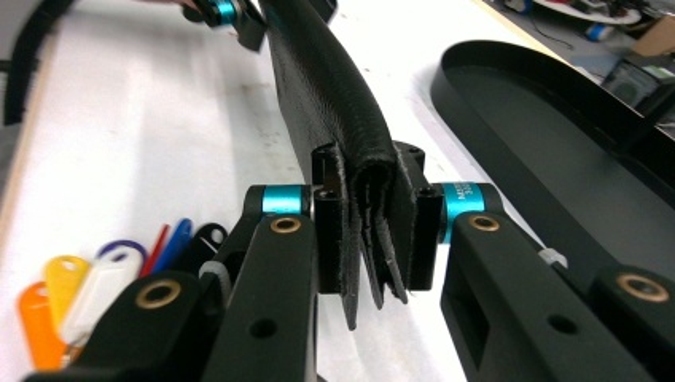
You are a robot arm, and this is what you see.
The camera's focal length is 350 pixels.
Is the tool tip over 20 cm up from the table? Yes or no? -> no
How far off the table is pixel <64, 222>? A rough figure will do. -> around 0 cm
